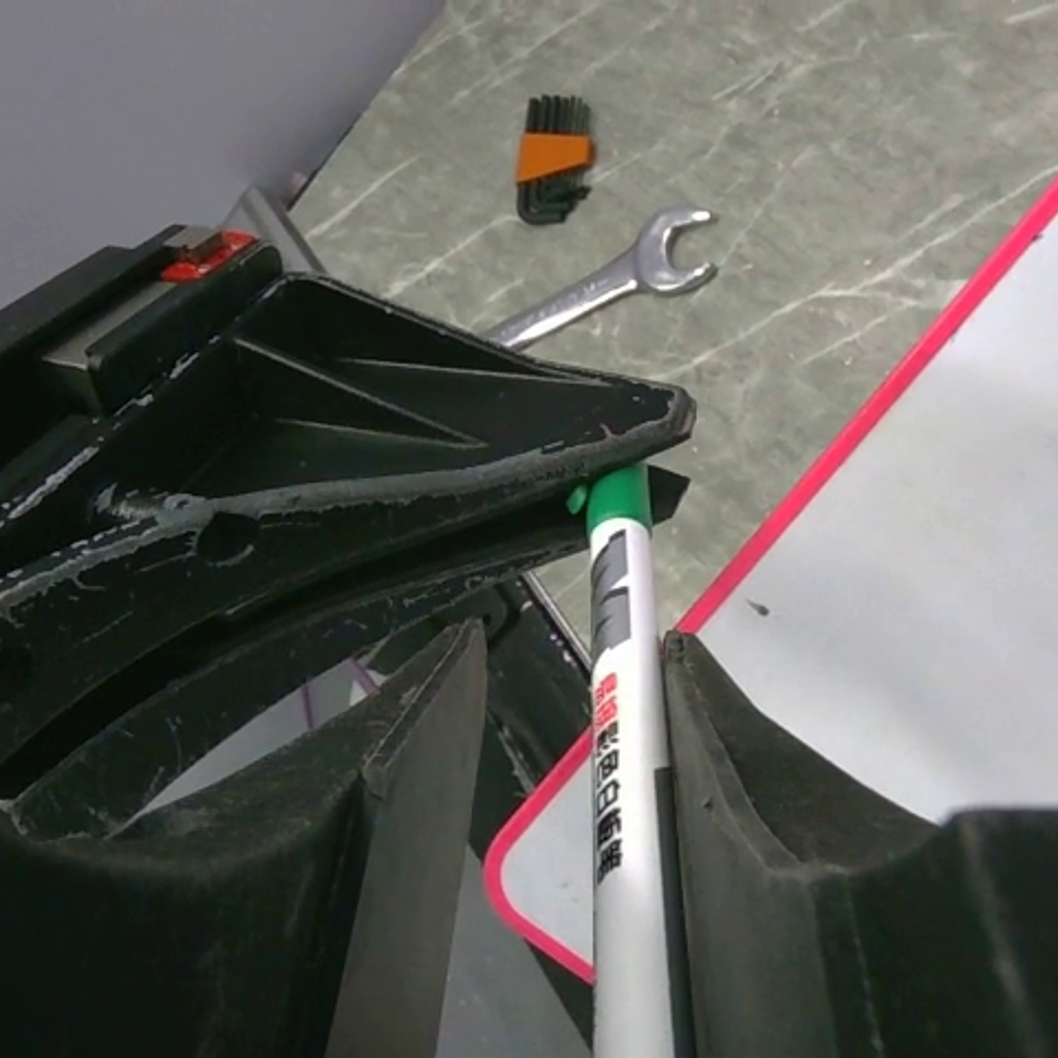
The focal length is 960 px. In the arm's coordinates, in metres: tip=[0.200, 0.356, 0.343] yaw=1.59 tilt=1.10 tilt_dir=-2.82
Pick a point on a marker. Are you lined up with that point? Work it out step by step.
Marker: pixel (644, 997)
Going straight down, the gripper lands at: (870, 655)
Gap right in the image ~ 0.031 m, after correcting for the viewing angle (in raw pixels, the point is left of the landing spot)
Gap up in the image ~ -0.038 m
Image right, in the arm's axes = (cos(yaw), sin(yaw)) = (cos(1.59), sin(1.59)) = (-0.019, 1.000)
Image up, in the arm's axes = (-sin(yaw), cos(yaw)) = (-1.000, -0.019)
Move = gap right * image right + gap up * image up = 0.031 * (-0.019, 1.000) + (-0.038) * (-1.000, -0.019) = (0.037, 0.032) m
Goal = tip + move = (0.200, 0.356) + (0.037, 0.032) = (0.237, 0.388) m
Length of the move = sqrt(0.037**2 + 0.032**2) = 0.049 m
Lined up (within 0.02 m)? 0.049 >= 0.02, so no
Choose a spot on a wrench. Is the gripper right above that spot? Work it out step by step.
Wrench: pixel (644, 270)
Going straight down, the gripper lands at: (870, 655)
Gap right in the image ~ -0.155 m
Gap up in the image ~ 0.211 m
Image right, in the arm's axes = (cos(yaw), sin(yaw)) = (cos(1.59), sin(1.59)) = (-0.019, 1.000)
Image up, in the arm's axes = (-sin(yaw), cos(yaw)) = (-1.000, -0.019)
Move = gap right * image right + gap up * image up = -0.155 * (-0.019, 1.000) + 0.211 * (-1.000, -0.019) = (-0.208, -0.159) m
Goal = tip + move = (0.200, 0.356) + (-0.208, -0.159) = (-0.008, 0.197) m
Length of the move = sqrt((-0.208)**2 + (-0.159)**2) = 0.262 m
Lined up (within 0.02 m)? 0.262 >= 0.02, so no
